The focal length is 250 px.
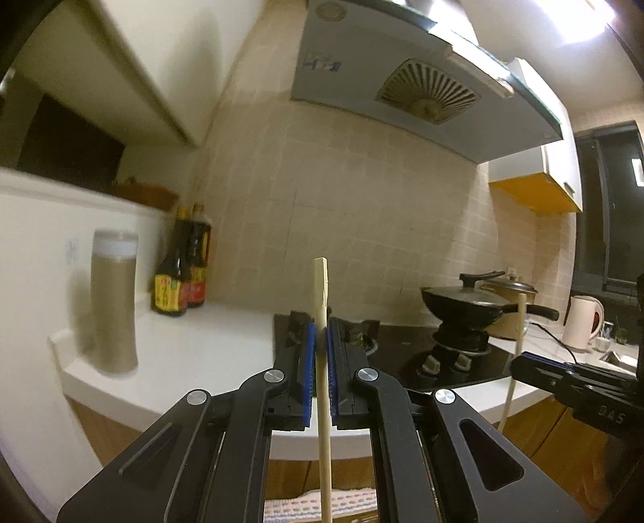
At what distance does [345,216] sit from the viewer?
2.719 feet

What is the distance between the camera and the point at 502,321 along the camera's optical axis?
2.551ft

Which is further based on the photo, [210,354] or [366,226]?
[366,226]

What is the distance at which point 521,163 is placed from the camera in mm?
744

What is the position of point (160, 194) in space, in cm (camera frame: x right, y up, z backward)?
(-44.3, 20.0, -55.4)

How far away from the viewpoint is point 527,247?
104.6cm

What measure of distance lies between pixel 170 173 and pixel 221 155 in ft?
0.618

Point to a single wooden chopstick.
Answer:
(322, 362)

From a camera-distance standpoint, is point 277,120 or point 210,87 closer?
point 210,87

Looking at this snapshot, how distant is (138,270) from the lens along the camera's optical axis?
1.496 feet

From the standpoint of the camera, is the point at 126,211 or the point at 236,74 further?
the point at 236,74

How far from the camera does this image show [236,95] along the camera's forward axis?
27.97 inches

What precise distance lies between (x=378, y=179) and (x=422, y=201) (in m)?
0.198

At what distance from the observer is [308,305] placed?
82.9 cm

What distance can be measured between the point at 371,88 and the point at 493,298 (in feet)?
2.490

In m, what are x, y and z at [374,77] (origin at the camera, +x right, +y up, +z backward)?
(0.164, 0.592, -0.596)

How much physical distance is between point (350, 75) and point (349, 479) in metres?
0.973

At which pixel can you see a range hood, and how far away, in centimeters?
(423, 93), 59.5 centimeters

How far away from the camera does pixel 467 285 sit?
667 mm
